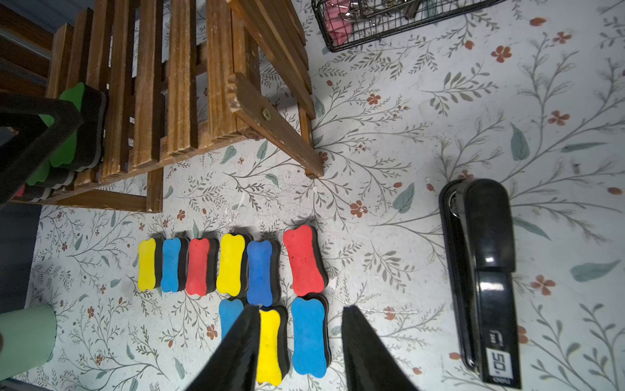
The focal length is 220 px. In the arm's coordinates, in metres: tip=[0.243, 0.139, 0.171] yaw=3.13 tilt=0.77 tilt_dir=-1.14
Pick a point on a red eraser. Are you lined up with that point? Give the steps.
Red eraser: pixel (300, 239)
Spot straight below the gripper: (359, 272)
Offset right in the image ≈ -0.063 m
Offset up in the image ≈ 0.033 m
Image right, in the arm's axes = (cos(yaw), sin(yaw)) = (cos(3.13), sin(3.13)) = (-1.000, 0.012)
Image up, in the arm's axes = (-sin(yaw), cos(yaw)) = (-0.012, -1.000)
Move = offset right × image right + offset up × image up = -0.063 × (-1.000, 0.012) + 0.033 × (-0.012, -1.000) = (0.063, -0.034) m
Goal = tip + move = (0.243, 0.139) + (0.063, -0.034) = (0.306, 0.105) m
Length of the move = √(0.063² + (-0.034)²) = 0.072 m
Lined up (within 0.02 m)? 0.072 ≥ 0.02, so no
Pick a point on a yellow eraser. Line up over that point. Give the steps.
Yellow eraser: pixel (233, 261)
Spot straight below the gripper: (359, 272)
Offset right in the image ≈ -0.159 m
Offset up in the image ≈ 0.006 m
Image right, in the arm's axes = (cos(yaw), sin(yaw)) = (cos(3.13), sin(3.13)) = (-1.000, 0.012)
Image up, in the arm's axes = (-sin(yaw), cos(yaw)) = (-0.012, -1.000)
Move = offset right × image right + offset up × image up = -0.159 × (-1.000, 0.012) + 0.006 × (-0.012, -1.000) = (0.159, -0.008) m
Goal = tip + move = (0.243, 0.139) + (0.159, -0.008) = (0.402, 0.131) m
Length of the move = √(0.159² + (-0.008)²) = 0.159 m
Lined up before moving (within 0.02 m)? 0.159 ≥ 0.02, so no
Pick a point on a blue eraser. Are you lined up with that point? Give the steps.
Blue eraser: pixel (309, 311)
Spot straight below the gripper: (359, 272)
Offset right in the image ≈ -0.054 m
Offset up in the image ≈ -0.040 m
Image right, in the arm's axes = (cos(yaw), sin(yaw)) = (cos(3.13), sin(3.13)) = (-1.000, 0.012)
Image up, in the arm's axes = (-sin(yaw), cos(yaw)) = (-0.012, -1.000)
Move = offset right × image right + offset up × image up = -0.054 × (-1.000, 0.012) + (-0.040) × (-0.012, -1.000) = (0.054, 0.039) m
Goal = tip + move = (0.243, 0.139) + (0.054, 0.039) = (0.297, 0.178) m
Length of the move = √(0.054² + 0.039²) = 0.067 m
Lined up (within 0.02 m)? 0.067 ≥ 0.02, so no
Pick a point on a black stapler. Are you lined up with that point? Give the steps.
Black stapler: pixel (474, 202)
Spot straight below the gripper: (359, 272)
Offset right in the image ≈ 0.096 m
Offset up in the image ≈ 0.059 m
Image right, in the arm's axes = (cos(yaw), sin(yaw)) = (cos(3.13), sin(3.13)) = (-1.000, 0.012)
Image up, in the arm's axes = (-sin(yaw), cos(yaw)) = (-0.012, -1.000)
Move = offset right × image right + offset up × image up = 0.096 × (-1.000, 0.012) + 0.059 × (-0.012, -1.000) = (-0.097, -0.058) m
Goal = tip + move = (0.243, 0.139) + (-0.097, -0.058) = (0.146, 0.081) m
Length of the move = √((-0.097)² + (-0.058)²) = 0.113 m
Lined up (within 0.02 m)? 0.113 ≥ 0.02, so no
